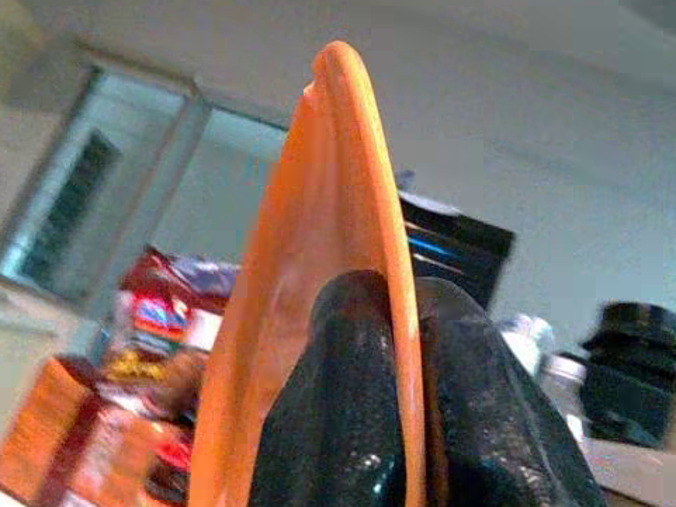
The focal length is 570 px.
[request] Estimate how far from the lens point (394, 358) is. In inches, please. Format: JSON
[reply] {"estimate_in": 2.6}
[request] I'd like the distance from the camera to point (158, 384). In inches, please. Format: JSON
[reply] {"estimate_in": 20.7}
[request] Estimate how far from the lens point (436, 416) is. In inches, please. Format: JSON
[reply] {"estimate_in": 2.5}
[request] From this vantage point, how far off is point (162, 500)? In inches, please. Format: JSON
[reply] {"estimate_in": 17.2}
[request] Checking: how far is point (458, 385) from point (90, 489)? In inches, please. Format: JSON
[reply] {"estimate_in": 20.8}
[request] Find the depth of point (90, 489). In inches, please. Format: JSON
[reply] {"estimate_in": 19.6}
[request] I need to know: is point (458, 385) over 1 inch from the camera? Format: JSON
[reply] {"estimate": true}
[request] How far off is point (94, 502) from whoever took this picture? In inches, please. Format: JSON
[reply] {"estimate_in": 19.5}
